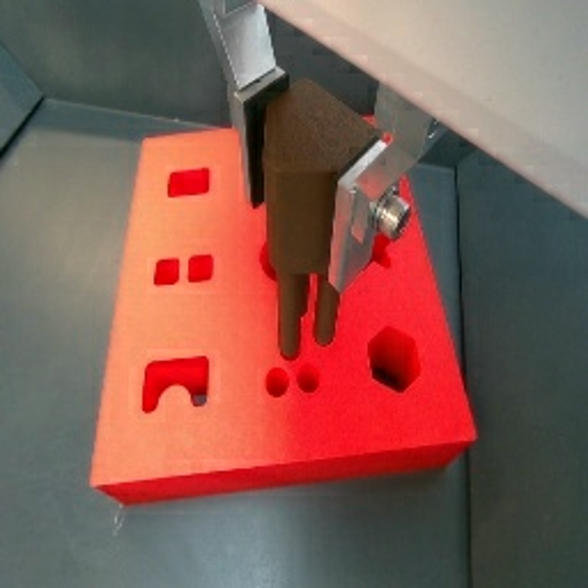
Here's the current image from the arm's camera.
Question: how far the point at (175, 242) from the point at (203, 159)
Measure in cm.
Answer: Estimated: 7.1 cm.

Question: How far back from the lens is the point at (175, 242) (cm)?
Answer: Depth: 27.7 cm.

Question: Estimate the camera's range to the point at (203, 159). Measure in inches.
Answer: I'd estimate 12.4 in.

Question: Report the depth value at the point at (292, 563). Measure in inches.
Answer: Maybe 9.1 in.

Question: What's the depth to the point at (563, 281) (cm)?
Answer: Close to 24.4 cm.

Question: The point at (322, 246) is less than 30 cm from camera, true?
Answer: Yep

